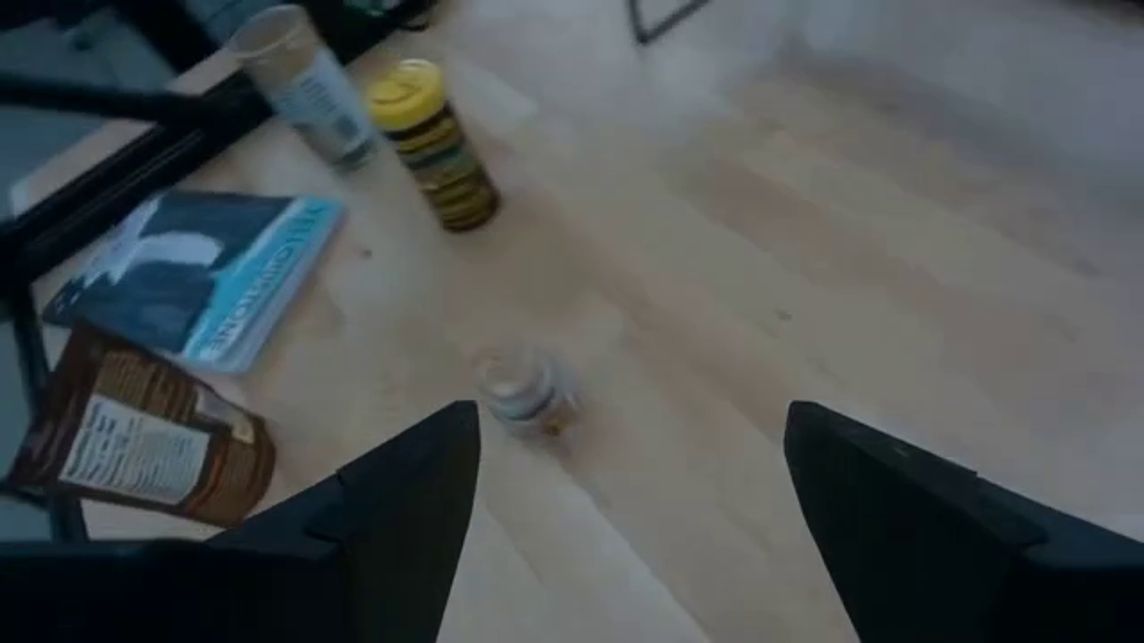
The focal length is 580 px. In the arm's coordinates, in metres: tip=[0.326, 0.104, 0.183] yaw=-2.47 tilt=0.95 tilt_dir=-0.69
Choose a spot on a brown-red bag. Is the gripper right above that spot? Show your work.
Brown-red bag: pixel (145, 445)
Where the gripper would land: (713, 575)
Offset right in the image ≈ -0.259 m
Offset up in the image ≈ 0.055 m
Image right, in the arm's axes = (cos(yaw), sin(yaw)) = (cos(-2.47), sin(-2.47)) = (-0.783, -0.622)
Image up, in the arm's axes = (-sin(yaw), cos(yaw)) = (0.622, -0.783)
Move = offset right · image right + offset up · image up = -0.259 · (-0.783, -0.622) + 0.055 · (0.622, -0.783) = (0.237, 0.118) m
Target = tip + move = (0.326, 0.104) + (0.237, 0.118) = (0.563, 0.222) m
Length of the move = √(0.237² + 0.118²) = 0.265 m
Lined up (within 0.02 m)? 0.265 ≥ 0.02, so no
